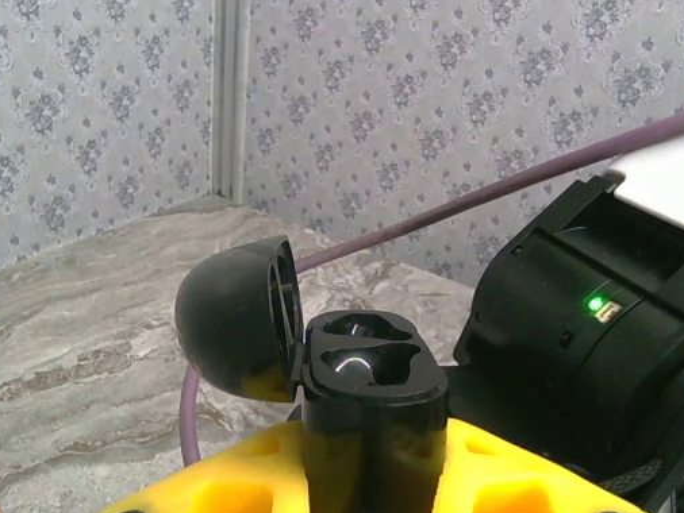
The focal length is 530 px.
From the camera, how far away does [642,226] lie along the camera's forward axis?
15.1 centimetres

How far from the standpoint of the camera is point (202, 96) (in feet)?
2.880

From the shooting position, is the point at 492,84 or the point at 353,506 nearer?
the point at 353,506

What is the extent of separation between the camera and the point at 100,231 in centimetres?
76.0

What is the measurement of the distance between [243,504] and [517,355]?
3.95 inches

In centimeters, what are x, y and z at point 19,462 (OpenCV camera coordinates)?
(-24.2, 15.4, 39.7)

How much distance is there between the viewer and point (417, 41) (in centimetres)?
74.8

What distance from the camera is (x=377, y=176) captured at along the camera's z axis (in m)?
0.848

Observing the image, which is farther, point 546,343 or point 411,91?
point 411,91

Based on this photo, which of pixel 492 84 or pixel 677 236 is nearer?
pixel 677 236

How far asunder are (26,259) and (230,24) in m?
0.475

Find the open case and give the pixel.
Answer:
(361, 367)

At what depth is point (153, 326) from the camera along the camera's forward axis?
1.866ft

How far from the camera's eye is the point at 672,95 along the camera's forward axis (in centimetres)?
61.7

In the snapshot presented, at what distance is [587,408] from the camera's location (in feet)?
0.454

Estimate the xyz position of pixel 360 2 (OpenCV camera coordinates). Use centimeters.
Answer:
(2.7, -37.2, 77.1)

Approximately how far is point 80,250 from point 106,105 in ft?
0.651

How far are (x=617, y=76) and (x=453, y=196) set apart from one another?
26.6 centimetres
